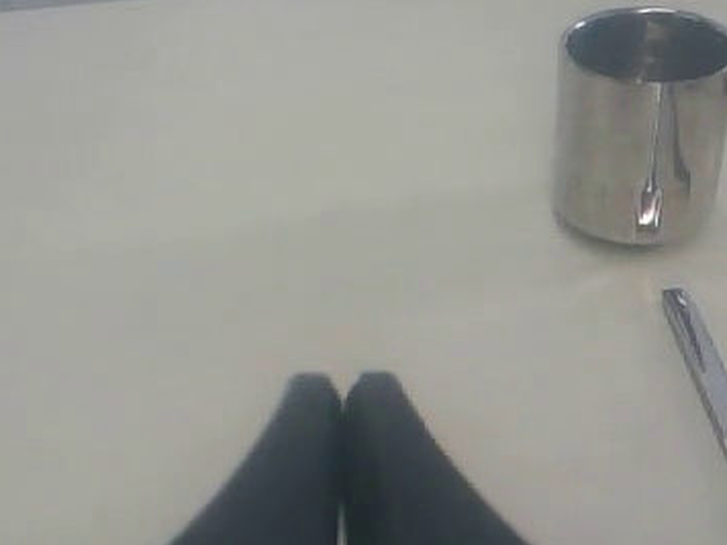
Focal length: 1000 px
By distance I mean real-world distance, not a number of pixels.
Estimate the distance that separates point <205, 25> and point <331, 421>. Reply in plain English. -> Straight line: 56.1 centimeters.
Would you say point <331, 421> lies more than 22 centimeters from where the camera is? Reply YES or NO. -> NO
Distance of point <266, 52> from the lens? Reply in plain English. -> Close to 59.5 centimeters.
Which of these is closer to the viewer: point <225, 335> or point <372, 531>? Reply in plain English. -> Point <372, 531> is closest.
Not the pixel distance, the real one: how far is point <415, 258> from point <372, 531>? Reply in plain English. -> About 34.6 centimeters.
If I'm looking through this camera, how far away is point <205, 25>? Reply in plain English. -> 62.8 centimeters, roughly.
What's the camera depth reading for point <415, 258>? Reply in plain English. -> 43.0 centimeters, roughly.
